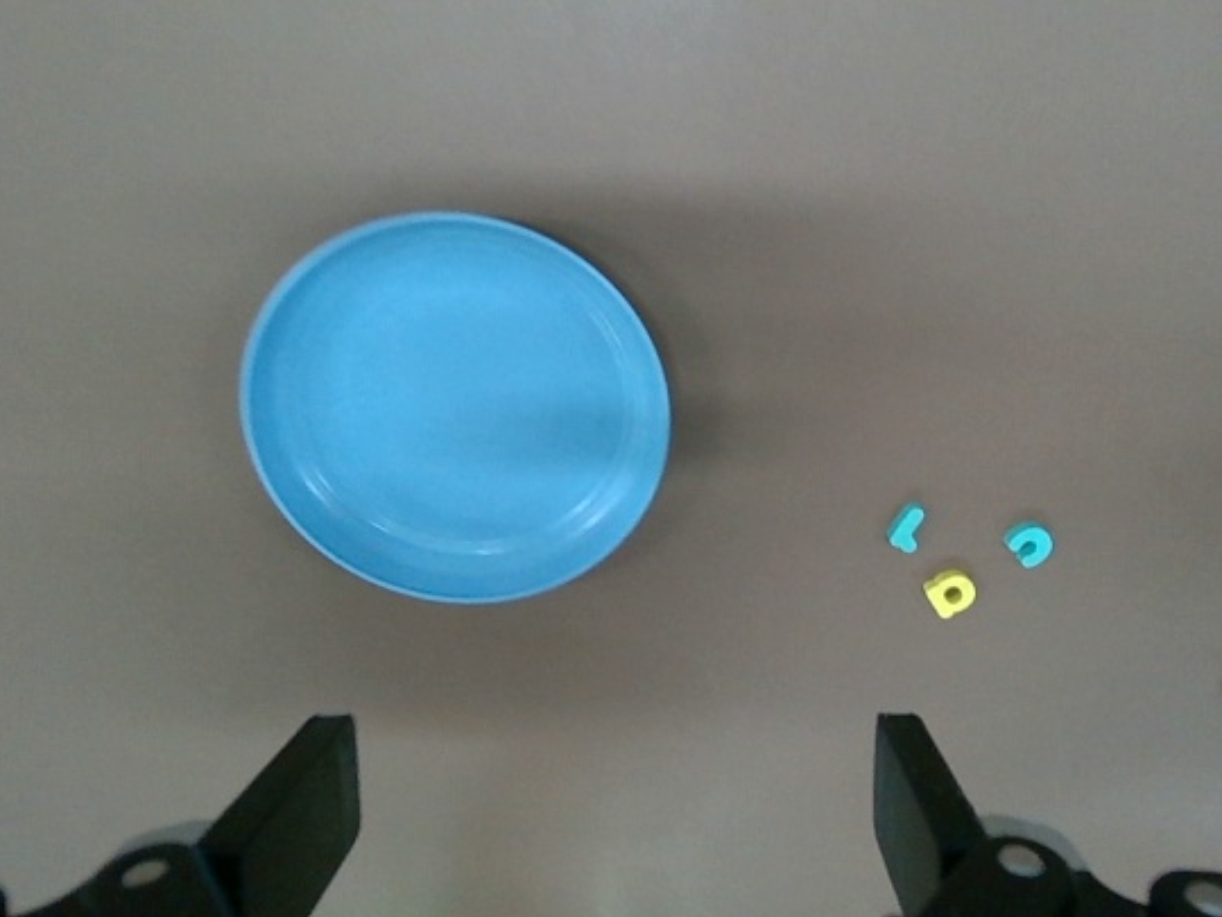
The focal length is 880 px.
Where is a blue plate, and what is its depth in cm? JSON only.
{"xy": [453, 390], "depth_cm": 43.2}
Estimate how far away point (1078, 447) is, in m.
0.471
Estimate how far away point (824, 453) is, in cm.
46.2
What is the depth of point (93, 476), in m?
0.440
